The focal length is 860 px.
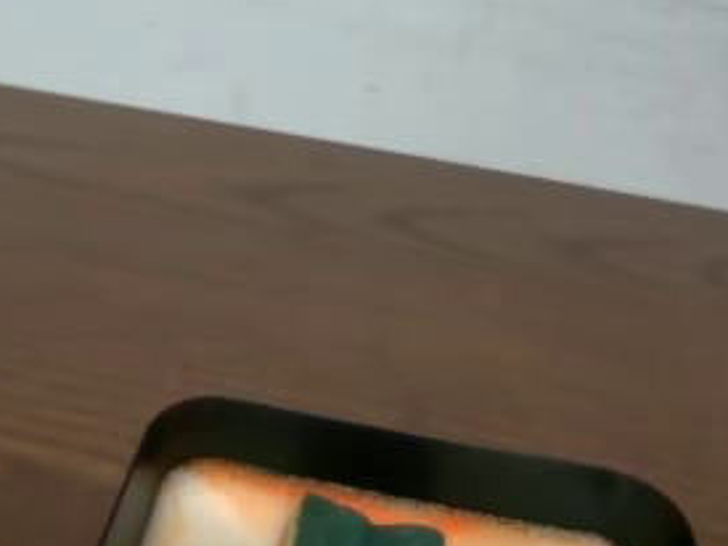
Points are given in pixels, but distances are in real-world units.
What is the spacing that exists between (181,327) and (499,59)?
0.996ft

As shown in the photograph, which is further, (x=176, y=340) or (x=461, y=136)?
(x=461, y=136)

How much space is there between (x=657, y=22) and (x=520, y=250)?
0.18m

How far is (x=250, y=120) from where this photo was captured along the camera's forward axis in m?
0.60

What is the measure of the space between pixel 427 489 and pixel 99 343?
163mm

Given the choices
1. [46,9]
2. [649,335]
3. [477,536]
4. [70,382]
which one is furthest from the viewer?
[46,9]

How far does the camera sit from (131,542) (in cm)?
27.2

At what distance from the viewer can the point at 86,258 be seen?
0.43 meters

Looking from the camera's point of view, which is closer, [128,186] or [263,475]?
[263,475]

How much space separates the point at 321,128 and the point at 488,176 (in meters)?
0.12

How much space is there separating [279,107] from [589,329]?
267mm

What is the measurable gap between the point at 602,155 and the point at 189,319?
1.129 ft

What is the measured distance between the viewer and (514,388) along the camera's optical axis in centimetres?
40.9

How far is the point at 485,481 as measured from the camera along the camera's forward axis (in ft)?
1.03

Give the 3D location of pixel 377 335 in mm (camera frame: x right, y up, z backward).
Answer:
(6, -31, -425)

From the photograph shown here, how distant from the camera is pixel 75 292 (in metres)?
0.41

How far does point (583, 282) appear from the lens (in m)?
0.51

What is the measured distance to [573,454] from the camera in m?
0.38

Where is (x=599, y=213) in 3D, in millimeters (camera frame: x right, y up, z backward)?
(161, 41, -593)

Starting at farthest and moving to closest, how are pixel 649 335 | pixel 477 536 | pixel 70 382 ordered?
pixel 649 335
pixel 70 382
pixel 477 536

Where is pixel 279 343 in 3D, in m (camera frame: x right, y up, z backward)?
(-0.040, -0.033, -0.404)

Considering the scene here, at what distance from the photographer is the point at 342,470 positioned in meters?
0.31
